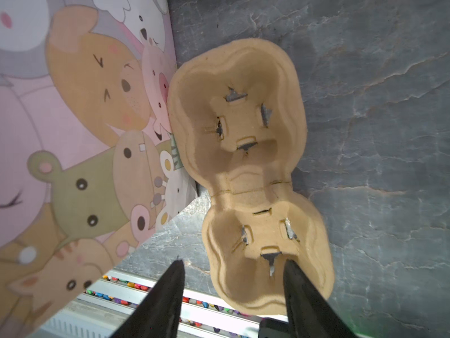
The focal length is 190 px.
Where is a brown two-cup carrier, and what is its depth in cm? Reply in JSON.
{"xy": [252, 175], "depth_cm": 15.4}
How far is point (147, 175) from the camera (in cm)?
13.0
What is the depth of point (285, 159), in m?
0.15
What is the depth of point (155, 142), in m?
0.14
